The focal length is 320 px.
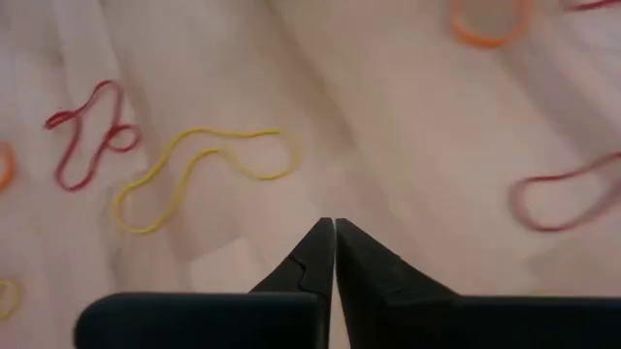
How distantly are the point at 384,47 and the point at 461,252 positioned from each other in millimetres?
150

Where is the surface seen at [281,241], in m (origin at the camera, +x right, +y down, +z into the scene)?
(-0.016, 0.041, 0.196)

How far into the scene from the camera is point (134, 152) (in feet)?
0.765

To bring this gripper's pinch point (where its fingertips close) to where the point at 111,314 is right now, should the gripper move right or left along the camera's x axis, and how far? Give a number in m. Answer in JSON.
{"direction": "left", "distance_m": 0.032}

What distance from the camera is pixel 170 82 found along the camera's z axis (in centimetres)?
24.8

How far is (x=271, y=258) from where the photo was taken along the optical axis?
19.4 cm

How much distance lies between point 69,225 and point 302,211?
0.557 ft

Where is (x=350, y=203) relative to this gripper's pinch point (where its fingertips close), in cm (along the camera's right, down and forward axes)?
(1.6, -0.2, 8.8)

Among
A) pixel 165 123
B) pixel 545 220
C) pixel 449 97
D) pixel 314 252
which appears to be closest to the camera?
pixel 314 252

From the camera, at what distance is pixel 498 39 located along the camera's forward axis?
8.46 inches

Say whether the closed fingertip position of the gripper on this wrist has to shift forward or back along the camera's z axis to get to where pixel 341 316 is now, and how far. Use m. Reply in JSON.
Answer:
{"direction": "forward", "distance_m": 0.069}

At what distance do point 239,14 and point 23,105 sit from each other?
0.655 ft

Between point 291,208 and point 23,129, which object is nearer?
point 291,208

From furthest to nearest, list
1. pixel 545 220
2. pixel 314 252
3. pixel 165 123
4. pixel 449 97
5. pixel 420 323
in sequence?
pixel 165 123, pixel 449 97, pixel 545 220, pixel 314 252, pixel 420 323

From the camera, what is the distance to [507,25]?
0.217 meters

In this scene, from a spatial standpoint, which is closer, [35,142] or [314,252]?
[314,252]

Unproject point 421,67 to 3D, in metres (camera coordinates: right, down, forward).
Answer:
(0.079, -0.076, 0.218)

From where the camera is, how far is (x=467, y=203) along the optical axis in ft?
0.610

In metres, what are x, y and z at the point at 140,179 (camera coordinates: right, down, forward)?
(-0.121, 0.003, 0.225)

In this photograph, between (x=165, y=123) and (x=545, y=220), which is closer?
(x=545, y=220)

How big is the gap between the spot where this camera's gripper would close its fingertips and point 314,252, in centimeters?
3.4

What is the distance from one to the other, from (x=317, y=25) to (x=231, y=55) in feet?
0.234

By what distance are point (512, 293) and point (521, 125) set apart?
0.101 meters

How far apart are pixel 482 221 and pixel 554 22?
0.494 feet

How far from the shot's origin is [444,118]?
20.4cm

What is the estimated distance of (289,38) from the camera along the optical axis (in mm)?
243

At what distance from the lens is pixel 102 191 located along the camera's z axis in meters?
0.227
